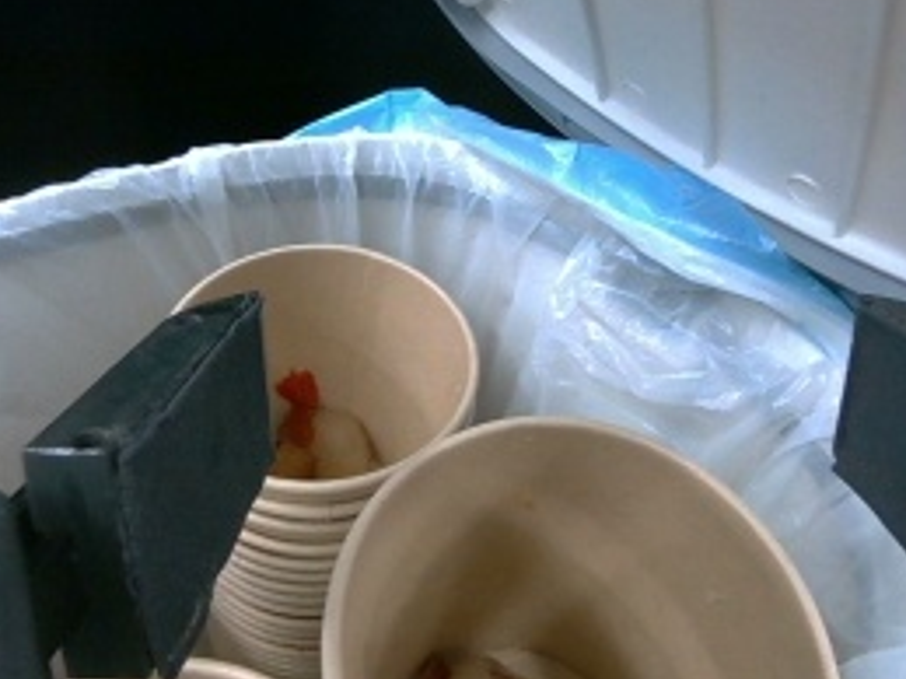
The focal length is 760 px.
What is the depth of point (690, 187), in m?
0.17
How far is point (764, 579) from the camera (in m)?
0.12
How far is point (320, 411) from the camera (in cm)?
23.1
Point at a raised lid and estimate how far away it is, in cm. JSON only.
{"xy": [869, 61], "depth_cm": 11.2}
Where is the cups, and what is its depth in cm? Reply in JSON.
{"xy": [571, 565], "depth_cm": 15.3}
